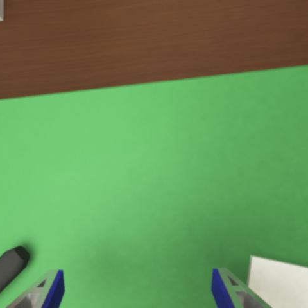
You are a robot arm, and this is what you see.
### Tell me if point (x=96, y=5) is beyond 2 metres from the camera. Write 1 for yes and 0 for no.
0

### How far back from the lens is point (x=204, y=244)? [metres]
0.154 metres

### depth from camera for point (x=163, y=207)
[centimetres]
15.8 centimetres

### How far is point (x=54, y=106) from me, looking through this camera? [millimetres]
172 millimetres

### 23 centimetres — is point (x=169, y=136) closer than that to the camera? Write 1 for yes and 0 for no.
1

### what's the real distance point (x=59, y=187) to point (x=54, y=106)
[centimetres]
5.7 centimetres

